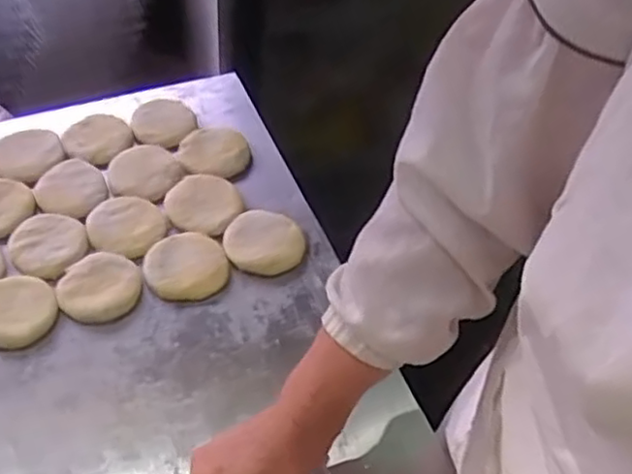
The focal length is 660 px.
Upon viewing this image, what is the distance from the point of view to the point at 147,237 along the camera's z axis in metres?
0.687

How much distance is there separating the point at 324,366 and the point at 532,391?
0.452 ft

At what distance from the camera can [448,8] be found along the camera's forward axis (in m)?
1.201

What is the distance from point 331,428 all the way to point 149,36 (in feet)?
3.414

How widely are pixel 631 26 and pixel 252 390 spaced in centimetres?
41.3

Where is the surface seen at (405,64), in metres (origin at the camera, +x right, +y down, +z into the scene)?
(0.148, -0.298, 1.248)

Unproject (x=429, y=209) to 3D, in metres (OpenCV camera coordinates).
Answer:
(0.063, -0.014, 0.399)

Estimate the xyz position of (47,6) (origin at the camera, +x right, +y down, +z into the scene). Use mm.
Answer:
(-455, -388, 1103)

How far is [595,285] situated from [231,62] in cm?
90.1

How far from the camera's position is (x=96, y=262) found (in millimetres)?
650

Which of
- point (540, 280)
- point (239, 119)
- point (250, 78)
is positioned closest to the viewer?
point (540, 280)

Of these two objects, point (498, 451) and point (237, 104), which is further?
point (237, 104)

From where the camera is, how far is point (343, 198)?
4.547 ft

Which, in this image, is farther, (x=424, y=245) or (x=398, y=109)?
(x=398, y=109)

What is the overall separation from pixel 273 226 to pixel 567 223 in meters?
0.455

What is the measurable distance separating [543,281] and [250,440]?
0.233m

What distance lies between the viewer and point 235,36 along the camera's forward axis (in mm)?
1044

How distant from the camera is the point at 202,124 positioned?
0.832m

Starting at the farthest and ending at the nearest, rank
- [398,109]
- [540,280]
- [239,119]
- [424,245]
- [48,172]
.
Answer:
[398,109] → [239,119] → [48,172] → [424,245] → [540,280]

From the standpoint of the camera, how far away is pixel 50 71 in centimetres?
119.8

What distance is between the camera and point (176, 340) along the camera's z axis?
622mm

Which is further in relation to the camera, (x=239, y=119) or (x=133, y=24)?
(x=133, y=24)

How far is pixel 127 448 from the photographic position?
542mm
